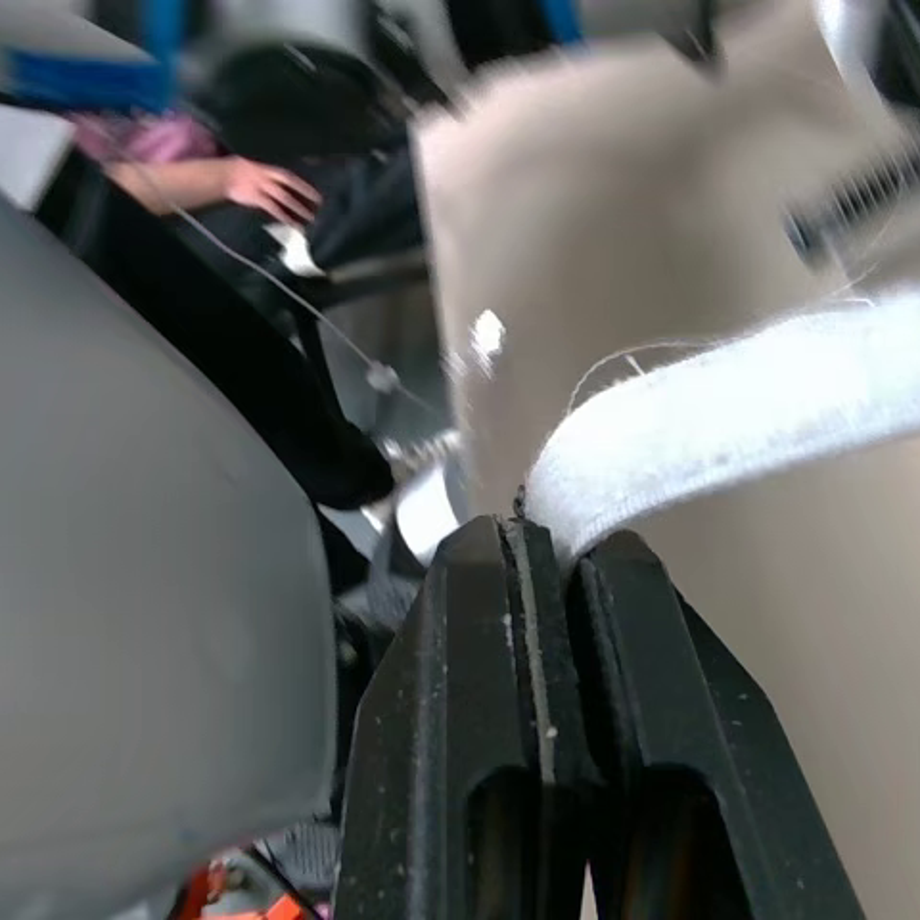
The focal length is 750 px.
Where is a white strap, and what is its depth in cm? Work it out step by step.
Position in the image: (777, 414)
Edge pixels: (780, 323), (821, 457)
Span in pixels = √((821 − 780)² + (457 − 323)²) = 140 px
Actual span ≈ 1.5 cm
Distance from the camera = focal length × actual span / span in pixels = 750 × 1.5 / 140 = 8.0 cm
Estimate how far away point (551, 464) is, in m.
0.083
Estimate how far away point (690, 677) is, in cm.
6.3
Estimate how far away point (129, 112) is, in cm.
23.7
